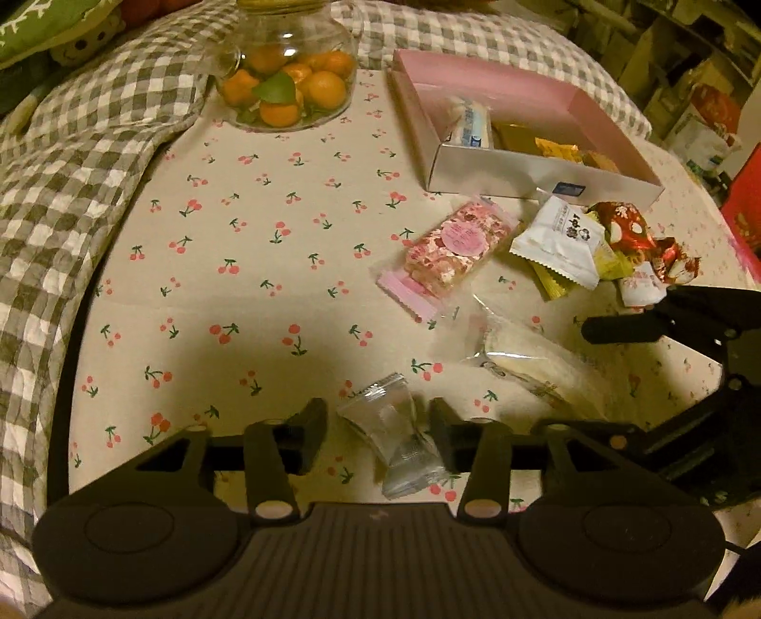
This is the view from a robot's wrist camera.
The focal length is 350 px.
farther item, the pink packet at 440,261 vs the pink box = pink box
breadth of the pink packet at 440,261 (centimetres) = 3
the pink packet at 440,261–the pink box at 559,110 distance (centimetres) = 36
